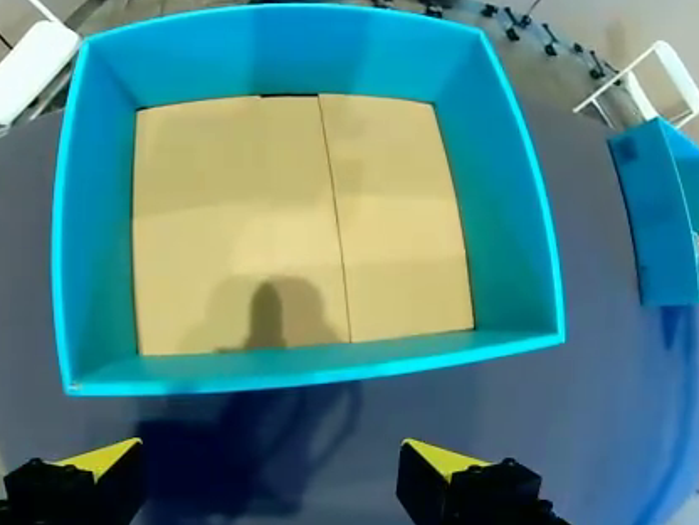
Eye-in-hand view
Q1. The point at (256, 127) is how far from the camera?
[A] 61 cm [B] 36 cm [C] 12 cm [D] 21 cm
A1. [B] 36 cm

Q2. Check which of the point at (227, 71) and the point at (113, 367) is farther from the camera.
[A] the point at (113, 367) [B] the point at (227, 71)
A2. [B] the point at (227, 71)

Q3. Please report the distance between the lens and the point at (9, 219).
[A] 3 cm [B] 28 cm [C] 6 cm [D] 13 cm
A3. [B] 28 cm

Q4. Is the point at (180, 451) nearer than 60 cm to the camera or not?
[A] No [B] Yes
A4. [B] Yes

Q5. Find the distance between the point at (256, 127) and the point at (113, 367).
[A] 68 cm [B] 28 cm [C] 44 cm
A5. [B] 28 cm

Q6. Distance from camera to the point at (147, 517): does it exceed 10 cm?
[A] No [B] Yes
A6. [B] Yes

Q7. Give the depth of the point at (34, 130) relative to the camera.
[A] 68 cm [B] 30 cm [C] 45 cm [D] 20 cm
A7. [B] 30 cm

